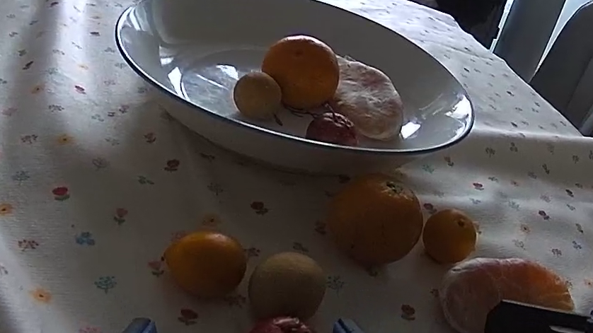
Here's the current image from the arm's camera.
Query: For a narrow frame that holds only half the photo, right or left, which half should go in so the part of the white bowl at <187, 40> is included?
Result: left
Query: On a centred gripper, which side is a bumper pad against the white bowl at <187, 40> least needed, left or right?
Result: right
